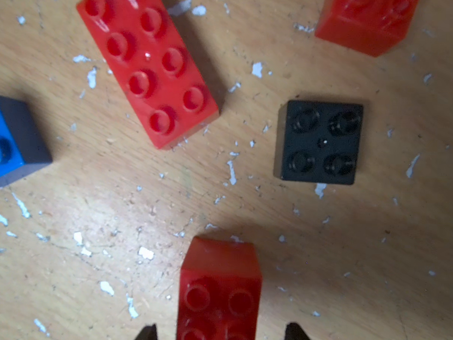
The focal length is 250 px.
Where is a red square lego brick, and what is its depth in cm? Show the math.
Pixel: (221, 276)
Edges: (179, 292), (259, 301)
Size in the image = sqrt((259 - 179)**2 + (301 - 292)**2) = 81 px
True size ~ 3.0 cm
Depth = focal length * true size / size in the image = 250 * 3.0 / 81 = 9.3 cm
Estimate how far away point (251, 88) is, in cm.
12.1
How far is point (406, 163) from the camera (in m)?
0.124
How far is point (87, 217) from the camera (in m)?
0.133
